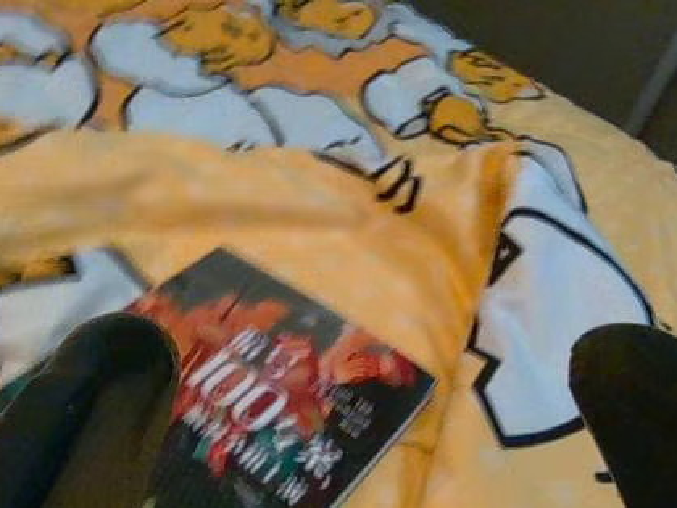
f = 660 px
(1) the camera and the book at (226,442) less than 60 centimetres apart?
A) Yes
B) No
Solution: A
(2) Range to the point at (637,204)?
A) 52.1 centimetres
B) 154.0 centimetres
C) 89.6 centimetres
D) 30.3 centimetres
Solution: A
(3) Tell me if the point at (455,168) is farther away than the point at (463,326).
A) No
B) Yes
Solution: B
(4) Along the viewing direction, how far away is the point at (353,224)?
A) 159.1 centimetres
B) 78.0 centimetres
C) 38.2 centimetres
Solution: C
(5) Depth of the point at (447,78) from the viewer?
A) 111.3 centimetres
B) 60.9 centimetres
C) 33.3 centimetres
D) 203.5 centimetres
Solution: B
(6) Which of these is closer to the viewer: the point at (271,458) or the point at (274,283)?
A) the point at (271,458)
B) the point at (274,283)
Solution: A
